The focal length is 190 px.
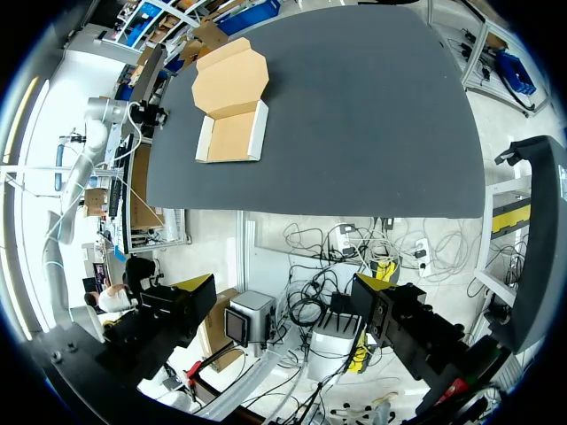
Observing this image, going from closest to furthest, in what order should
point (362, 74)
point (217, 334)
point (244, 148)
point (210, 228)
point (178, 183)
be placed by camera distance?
1. point (362, 74)
2. point (244, 148)
3. point (178, 183)
4. point (217, 334)
5. point (210, 228)

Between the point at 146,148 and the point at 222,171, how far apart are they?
148.7 cm

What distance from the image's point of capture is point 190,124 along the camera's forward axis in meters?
0.56

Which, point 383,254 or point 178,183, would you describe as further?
point 383,254

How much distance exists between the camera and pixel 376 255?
3.050ft

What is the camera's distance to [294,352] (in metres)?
0.97

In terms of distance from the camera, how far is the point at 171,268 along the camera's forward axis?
1895 mm

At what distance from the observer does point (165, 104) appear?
0.69 m

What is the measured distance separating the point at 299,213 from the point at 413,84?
1.281ft

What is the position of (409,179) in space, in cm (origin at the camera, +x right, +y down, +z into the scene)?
(22.7, -6.1, 28.3)

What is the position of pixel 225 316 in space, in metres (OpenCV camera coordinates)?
(-0.387, 0.669, 1.032)

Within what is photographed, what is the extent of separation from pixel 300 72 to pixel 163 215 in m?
1.74

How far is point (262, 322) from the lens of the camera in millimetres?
1013

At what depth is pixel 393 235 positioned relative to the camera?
91.0 centimetres

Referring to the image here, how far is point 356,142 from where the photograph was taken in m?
0.33

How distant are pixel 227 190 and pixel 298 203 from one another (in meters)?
0.20

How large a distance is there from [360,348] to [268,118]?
1.37 meters

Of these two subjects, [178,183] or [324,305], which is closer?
[178,183]

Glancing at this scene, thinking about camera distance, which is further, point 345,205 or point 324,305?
point 324,305

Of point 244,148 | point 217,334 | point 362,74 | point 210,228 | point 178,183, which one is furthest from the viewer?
point 210,228

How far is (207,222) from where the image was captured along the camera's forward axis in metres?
1.55

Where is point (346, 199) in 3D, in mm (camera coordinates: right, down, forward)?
(115, -25, 337)

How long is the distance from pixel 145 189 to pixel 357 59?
5.790ft
